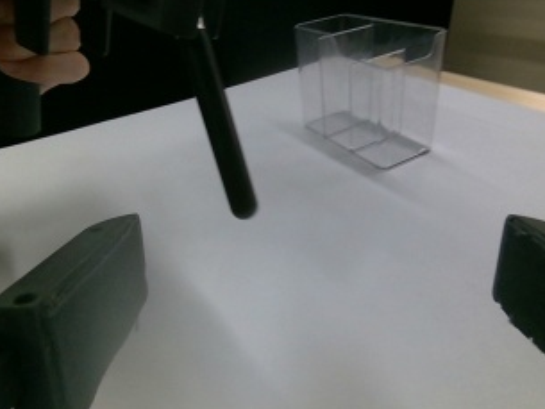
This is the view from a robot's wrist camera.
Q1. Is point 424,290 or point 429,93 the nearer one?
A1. point 424,290

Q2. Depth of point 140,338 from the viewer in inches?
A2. 8.4

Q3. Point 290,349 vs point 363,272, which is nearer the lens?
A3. point 290,349

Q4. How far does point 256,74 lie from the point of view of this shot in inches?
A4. 35.3

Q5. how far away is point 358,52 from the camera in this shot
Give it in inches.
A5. 13.7

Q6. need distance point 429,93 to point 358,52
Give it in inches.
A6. 3.3

